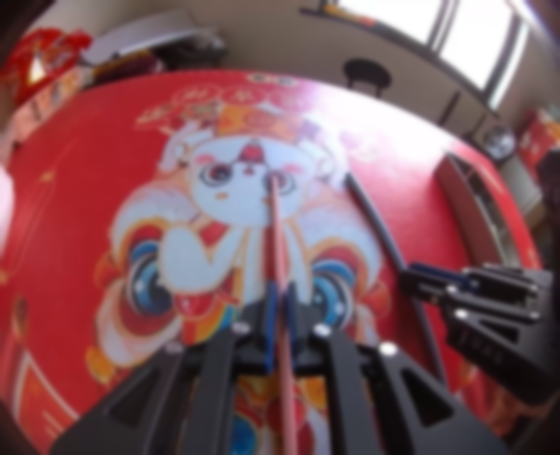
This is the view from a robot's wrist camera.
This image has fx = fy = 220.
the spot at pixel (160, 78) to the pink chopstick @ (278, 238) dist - 41.9 cm
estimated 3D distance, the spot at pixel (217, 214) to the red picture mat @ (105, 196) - 11.2 cm
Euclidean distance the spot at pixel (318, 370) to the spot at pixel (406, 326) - 10.0 cm
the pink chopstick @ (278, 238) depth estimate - 15.0 cm
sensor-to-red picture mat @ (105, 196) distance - 14.6 cm
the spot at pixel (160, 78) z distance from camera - 30.0 cm
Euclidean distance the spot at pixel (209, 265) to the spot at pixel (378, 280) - 12.0 cm
